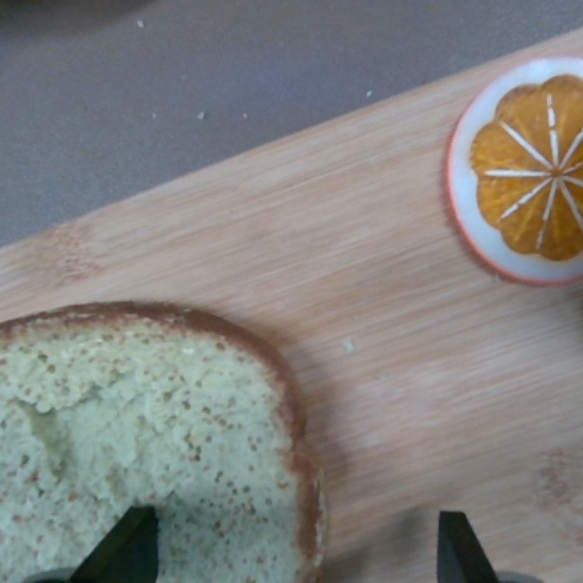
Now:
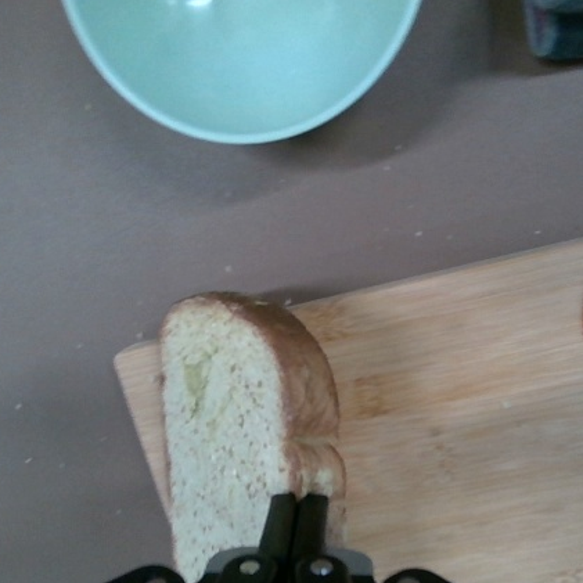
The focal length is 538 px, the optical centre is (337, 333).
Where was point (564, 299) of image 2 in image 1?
[410, 176]
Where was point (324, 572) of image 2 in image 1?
on the gripper
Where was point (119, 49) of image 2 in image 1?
out of view
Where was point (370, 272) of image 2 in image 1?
[138, 178]
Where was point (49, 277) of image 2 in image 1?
out of view
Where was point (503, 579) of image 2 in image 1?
out of view
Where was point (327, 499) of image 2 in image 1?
on the gripper
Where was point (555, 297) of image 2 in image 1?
[397, 173]
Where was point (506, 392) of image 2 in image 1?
[348, 328]
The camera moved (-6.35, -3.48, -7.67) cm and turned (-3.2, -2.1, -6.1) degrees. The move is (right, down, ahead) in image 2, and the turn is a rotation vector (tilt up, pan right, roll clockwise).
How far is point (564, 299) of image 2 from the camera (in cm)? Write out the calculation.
In image 1: (410, 176)
Lens distortion: small
Corrected for the turn = (410, 176) rotated by (3.2, 2.1, 6.1) degrees = (450, 152)
Disparity in y = 152 - 299 = -147 px
Pixels from centre = 152 - 333 = -181 px
Depth = (focal length · move down - pixels from centre · move ahead) / disparity = (538 · (-3.48) - (-181) · (-7.67)) / (-147) = (-1872.24 - 1388.27) / (-147) = -3260.51 / (-147) = 22.2 cm
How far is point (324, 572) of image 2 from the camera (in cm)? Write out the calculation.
In image 1: it moves with the camera, so can't triangulate
Depth by eye ≈ 11.5 cm
